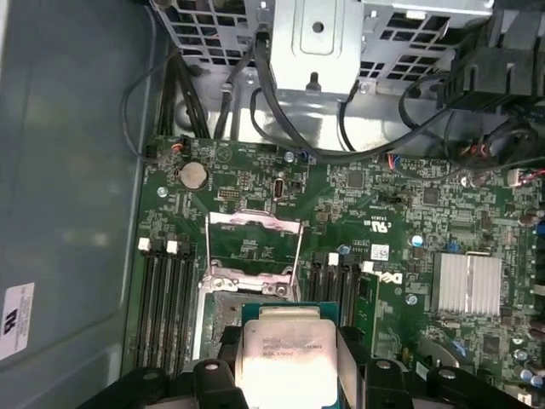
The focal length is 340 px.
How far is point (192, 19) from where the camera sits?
8.41 inches

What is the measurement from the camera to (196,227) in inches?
10.10

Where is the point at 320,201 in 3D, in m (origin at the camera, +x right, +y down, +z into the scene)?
(0.038, -0.005, 0.257)

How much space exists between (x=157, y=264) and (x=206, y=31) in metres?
0.168

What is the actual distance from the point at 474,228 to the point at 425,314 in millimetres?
75

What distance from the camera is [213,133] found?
0.913 ft

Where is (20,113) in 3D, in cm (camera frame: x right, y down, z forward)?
(-9.7, -3.7, 12.9)

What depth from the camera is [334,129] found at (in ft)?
0.899

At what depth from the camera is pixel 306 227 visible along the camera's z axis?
0.838ft

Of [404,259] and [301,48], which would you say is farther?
[404,259]

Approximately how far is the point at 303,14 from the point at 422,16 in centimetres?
6.9

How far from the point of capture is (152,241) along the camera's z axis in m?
0.250

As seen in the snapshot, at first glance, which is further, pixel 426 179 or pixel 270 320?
pixel 426 179

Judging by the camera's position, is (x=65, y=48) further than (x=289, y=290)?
No

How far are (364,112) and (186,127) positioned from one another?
14.7 centimetres

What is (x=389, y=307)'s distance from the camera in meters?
0.250

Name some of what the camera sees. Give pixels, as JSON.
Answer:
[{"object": "cover", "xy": [256, 220]}]

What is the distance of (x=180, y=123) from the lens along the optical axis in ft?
0.915
